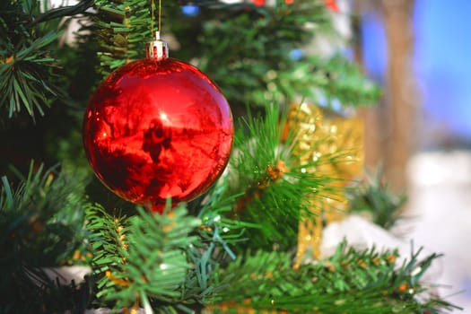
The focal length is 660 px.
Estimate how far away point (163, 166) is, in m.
0.292
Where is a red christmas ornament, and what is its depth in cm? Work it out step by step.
Location: (157, 130)
Endpoints: (157, 33), (161, 211)
Size in pixels = √((161 − 157)² + (211 − 33)²) = 178 px
Actual size ≈ 8.0 cm
Distance from the camera = focal length × actual size / size in pixels = 660 × 8.0 / 178 = 29.7 cm
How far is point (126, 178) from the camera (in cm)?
29.6
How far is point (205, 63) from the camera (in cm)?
45.3
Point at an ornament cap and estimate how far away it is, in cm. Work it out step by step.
Location: (157, 47)
Endpoints: (157, 30), (158, 58)
Size in pixels = √((158 − 157)² + (58 − 30)²) = 28 px
Actual size ≈ 1.3 cm
Distance from the camera = focal length × actual size / size in pixels = 660 × 1.3 / 28 = 30.6 cm
